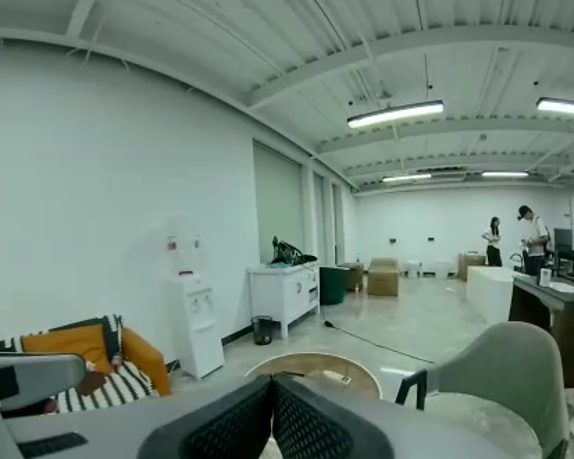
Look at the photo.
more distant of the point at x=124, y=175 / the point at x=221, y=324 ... the point at x=221, y=324
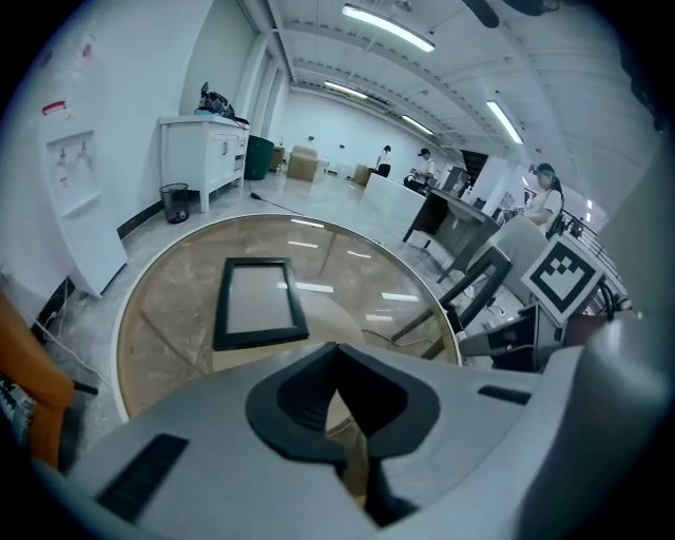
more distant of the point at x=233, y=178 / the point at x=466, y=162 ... the point at x=466, y=162
